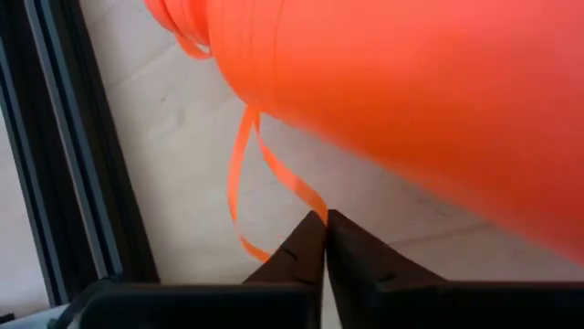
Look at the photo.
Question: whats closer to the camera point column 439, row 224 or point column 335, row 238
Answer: point column 335, row 238

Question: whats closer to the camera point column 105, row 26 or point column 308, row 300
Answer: point column 308, row 300

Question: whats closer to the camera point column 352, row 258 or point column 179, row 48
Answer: point column 352, row 258

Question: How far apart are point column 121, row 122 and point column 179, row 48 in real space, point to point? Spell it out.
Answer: six centimetres

